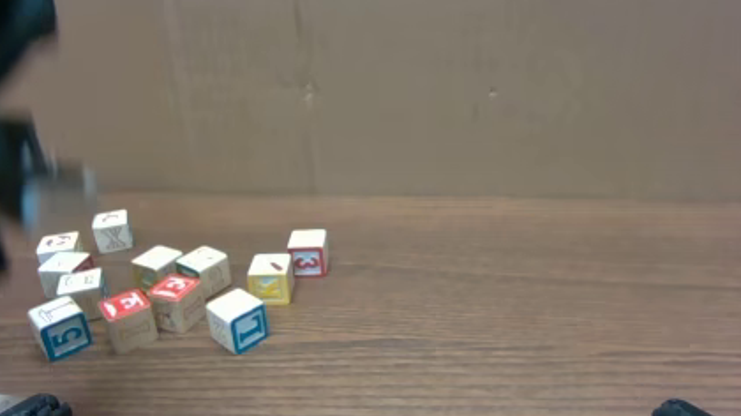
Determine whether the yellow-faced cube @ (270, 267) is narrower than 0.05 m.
yes
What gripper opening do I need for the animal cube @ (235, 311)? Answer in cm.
4.1 cm
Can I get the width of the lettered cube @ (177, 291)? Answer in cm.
3.6 cm
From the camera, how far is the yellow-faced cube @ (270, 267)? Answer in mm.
450 mm
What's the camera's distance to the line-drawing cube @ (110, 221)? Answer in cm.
54.1 cm
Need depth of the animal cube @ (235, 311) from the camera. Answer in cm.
39.6 cm
